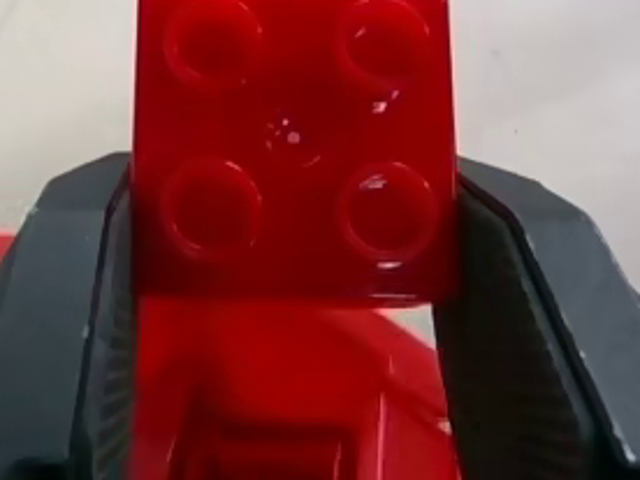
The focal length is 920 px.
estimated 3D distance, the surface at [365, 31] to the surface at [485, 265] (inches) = 1
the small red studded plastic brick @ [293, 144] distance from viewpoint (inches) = 4
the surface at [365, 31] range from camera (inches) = 4
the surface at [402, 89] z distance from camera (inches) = 4
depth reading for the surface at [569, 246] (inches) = 3
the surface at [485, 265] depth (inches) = 3
